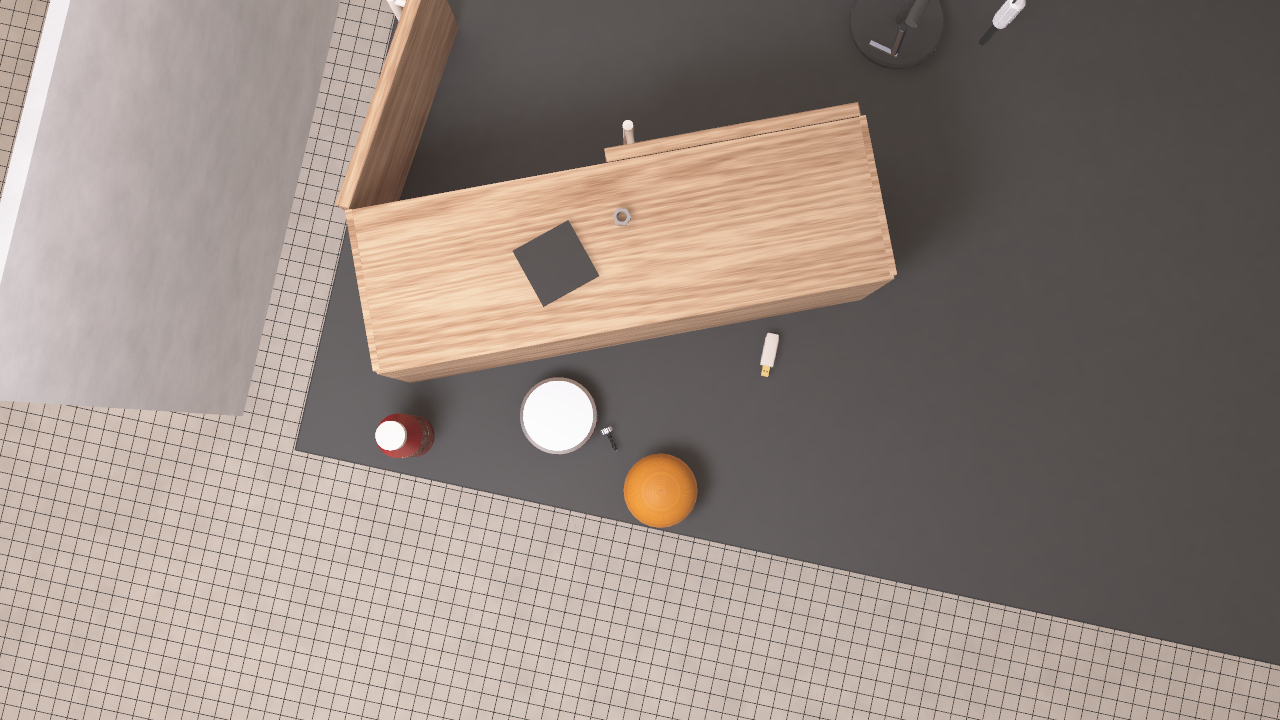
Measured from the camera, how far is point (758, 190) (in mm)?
1360

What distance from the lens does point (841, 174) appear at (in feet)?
4.467

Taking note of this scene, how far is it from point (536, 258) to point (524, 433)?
9.72 inches

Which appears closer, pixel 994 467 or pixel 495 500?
pixel 994 467

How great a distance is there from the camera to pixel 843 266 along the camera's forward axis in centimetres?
135.6

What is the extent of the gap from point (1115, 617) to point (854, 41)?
711 mm

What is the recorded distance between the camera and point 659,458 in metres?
1.491

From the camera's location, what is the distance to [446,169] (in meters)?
1.567

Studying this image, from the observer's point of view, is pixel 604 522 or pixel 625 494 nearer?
pixel 625 494

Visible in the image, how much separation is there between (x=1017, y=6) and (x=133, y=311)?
3.757 feet

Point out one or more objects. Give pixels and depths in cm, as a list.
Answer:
- bottle [404,435]: 140.1 cm
- hex key [896,44]: 121.5 cm

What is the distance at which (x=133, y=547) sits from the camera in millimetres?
2352

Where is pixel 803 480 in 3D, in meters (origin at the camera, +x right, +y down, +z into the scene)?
(0.184, 0.135, 1.547)

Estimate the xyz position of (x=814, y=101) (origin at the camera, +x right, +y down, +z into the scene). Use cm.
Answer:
(19.9, -29.5, 157.2)

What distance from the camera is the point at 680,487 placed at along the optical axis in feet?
4.843

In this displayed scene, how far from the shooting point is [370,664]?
7.680 ft

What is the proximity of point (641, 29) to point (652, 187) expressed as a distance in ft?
0.985

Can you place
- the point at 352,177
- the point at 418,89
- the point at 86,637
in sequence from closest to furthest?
the point at 352,177 → the point at 418,89 → the point at 86,637
